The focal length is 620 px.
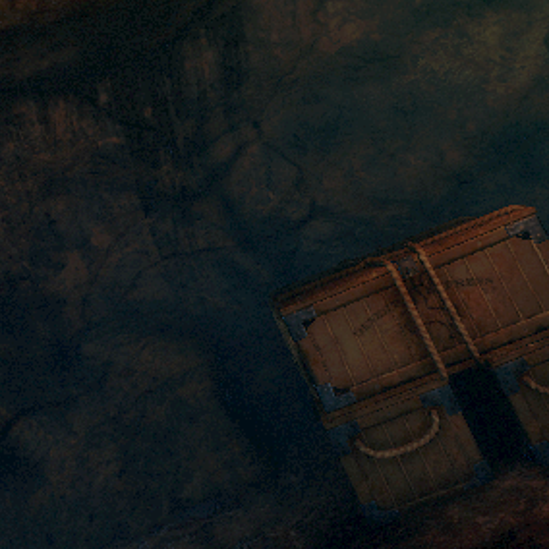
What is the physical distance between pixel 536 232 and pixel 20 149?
5481mm

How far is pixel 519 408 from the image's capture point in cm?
519

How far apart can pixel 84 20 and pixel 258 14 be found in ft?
8.86

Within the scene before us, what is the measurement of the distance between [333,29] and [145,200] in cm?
341

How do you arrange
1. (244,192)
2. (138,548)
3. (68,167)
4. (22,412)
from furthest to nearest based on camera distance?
(244,192)
(68,167)
(22,412)
(138,548)

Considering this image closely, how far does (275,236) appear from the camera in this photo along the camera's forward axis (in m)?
9.60

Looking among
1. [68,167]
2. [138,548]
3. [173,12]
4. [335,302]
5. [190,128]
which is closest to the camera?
[335,302]

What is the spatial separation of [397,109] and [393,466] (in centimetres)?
524

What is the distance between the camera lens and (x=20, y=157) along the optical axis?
7.17 m

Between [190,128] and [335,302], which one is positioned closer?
[335,302]

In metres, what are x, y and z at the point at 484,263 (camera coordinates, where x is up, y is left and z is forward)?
(0.13, -1.52, 5.20)

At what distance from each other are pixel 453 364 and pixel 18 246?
539cm

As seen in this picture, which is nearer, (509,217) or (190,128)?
(509,217)

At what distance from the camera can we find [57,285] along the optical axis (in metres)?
8.36

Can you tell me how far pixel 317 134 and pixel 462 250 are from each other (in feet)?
14.7

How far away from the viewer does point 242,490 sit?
6.80 meters

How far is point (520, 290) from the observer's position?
5.21 m

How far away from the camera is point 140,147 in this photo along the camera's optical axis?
26.1 feet

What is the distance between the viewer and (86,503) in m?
7.05

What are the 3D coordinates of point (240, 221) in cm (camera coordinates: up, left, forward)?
(83, 56, 941)

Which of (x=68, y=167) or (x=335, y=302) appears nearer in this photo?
(x=335, y=302)

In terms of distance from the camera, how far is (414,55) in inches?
336

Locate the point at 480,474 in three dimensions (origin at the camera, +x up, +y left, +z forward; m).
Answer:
(-1.40, -1.41, 5.22)
